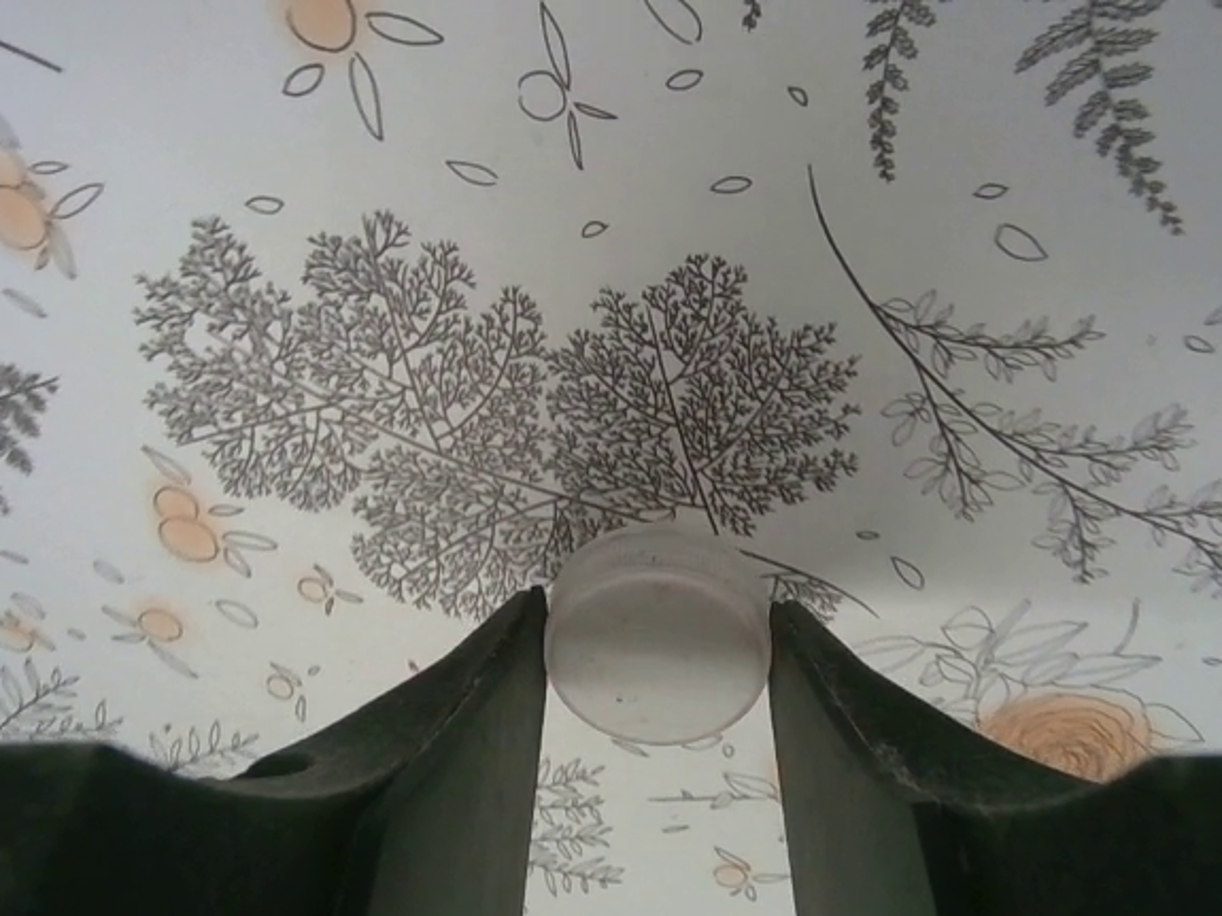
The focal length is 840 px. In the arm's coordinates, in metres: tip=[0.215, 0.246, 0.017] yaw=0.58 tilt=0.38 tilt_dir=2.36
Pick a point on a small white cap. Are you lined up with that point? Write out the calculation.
Small white cap: pixel (659, 634)
Spot straight below the gripper: (659, 614)
Error right in the image: about 0.001 m
Error up in the image: about 0.004 m
Image right, in the arm's axes = (cos(yaw), sin(yaw)) = (cos(0.58), sin(0.58)) = (0.836, 0.548)
Image up, in the arm's axes = (-sin(yaw), cos(yaw)) = (-0.548, 0.836)
Move = error right * image right + error up * image up = 0.001 * (0.836, 0.548) + 0.004 * (-0.548, 0.836) = (-0.001, 0.004) m
New position = tip + move = (0.215, 0.246) + (-0.001, 0.004) = (0.214, 0.250) m
Length of the move = sqrt((-0.001)^2 + 0.004^2) = 0.004 m
Lined up (within 0.02 m)? 0.004 < 0.02, so yes
